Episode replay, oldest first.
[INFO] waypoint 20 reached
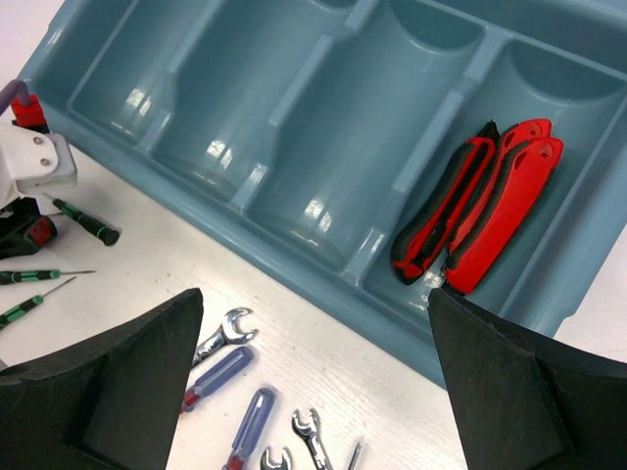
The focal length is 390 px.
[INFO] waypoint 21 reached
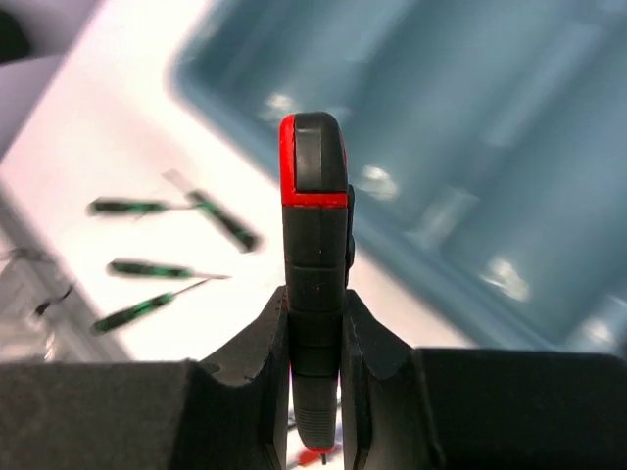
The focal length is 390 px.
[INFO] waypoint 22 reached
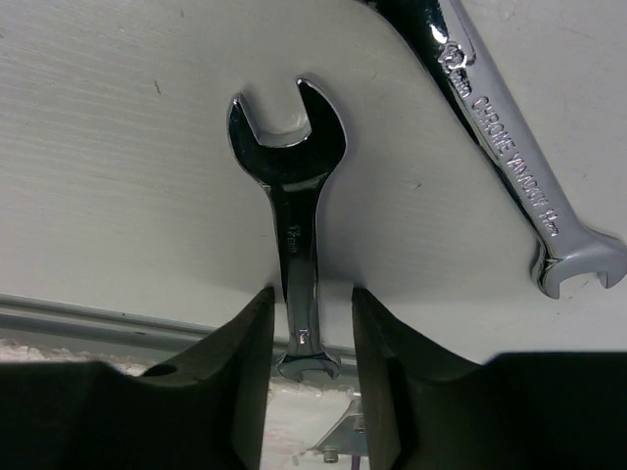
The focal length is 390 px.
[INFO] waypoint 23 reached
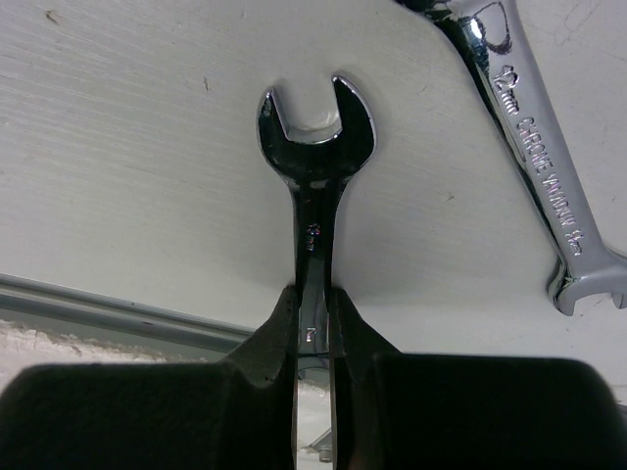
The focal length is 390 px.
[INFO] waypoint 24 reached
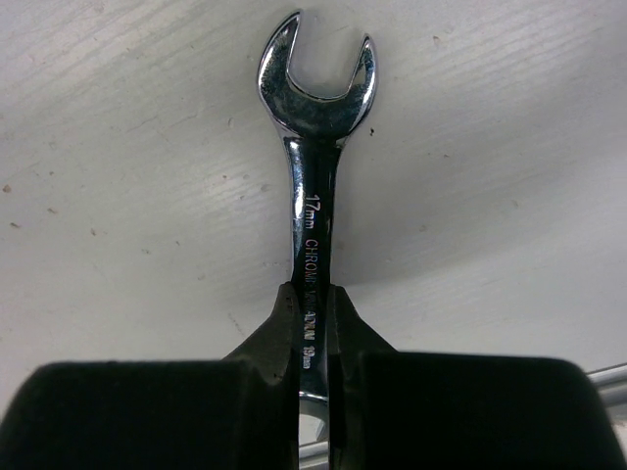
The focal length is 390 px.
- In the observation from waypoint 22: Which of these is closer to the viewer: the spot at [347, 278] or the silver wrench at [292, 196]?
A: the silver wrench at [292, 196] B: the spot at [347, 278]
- A: the silver wrench at [292, 196]
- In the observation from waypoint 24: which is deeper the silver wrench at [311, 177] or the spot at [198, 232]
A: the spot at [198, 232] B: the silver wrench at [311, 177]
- A: the spot at [198, 232]
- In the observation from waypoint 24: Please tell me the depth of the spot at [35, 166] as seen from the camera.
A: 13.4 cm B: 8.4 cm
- A: 13.4 cm
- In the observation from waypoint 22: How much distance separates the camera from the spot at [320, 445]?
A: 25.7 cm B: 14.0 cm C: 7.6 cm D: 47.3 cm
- A: 25.7 cm
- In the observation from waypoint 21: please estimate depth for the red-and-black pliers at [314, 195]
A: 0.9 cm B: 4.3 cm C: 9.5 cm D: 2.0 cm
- C: 9.5 cm
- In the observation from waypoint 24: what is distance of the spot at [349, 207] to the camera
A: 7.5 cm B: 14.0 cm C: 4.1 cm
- B: 14.0 cm
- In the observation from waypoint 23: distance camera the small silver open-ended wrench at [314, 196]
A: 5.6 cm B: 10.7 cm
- B: 10.7 cm
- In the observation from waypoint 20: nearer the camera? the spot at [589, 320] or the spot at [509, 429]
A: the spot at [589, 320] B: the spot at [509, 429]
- B: the spot at [509, 429]
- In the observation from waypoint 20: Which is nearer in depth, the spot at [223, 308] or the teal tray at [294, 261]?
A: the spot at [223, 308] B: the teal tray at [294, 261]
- B: the teal tray at [294, 261]
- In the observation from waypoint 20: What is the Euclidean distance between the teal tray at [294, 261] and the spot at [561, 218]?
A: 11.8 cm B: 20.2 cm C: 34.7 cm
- B: 20.2 cm
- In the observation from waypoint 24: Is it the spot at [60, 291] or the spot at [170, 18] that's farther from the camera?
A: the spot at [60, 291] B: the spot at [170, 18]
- A: the spot at [60, 291]
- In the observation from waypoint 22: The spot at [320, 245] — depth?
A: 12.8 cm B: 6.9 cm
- A: 12.8 cm
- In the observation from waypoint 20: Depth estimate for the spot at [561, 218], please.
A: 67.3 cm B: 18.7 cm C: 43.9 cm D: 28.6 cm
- D: 28.6 cm
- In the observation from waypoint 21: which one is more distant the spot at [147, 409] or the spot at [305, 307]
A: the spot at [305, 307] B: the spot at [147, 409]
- A: the spot at [305, 307]
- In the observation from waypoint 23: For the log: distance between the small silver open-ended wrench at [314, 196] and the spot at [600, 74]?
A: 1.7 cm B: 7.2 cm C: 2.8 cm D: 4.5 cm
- B: 7.2 cm
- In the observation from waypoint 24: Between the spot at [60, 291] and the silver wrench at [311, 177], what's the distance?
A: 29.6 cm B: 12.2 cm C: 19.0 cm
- B: 12.2 cm
